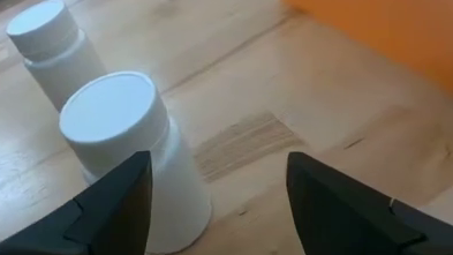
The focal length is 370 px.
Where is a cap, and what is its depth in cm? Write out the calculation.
Location: (115, 122)
Edge pixels: (68, 143), (158, 94)
Apparent size = sqrt((158 - 68)^2 + (143 - 94)^2) = 102 px
Physical size ≈ 3.4 cm
Depth = focal length * physical size / apparent size = 370 * 3.4 / 102 = 12.3 cm
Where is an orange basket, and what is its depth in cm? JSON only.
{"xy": [451, 14], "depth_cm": 15.2}
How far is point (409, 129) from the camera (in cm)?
17.1
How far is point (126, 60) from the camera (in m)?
0.28
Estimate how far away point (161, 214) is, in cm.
14.3
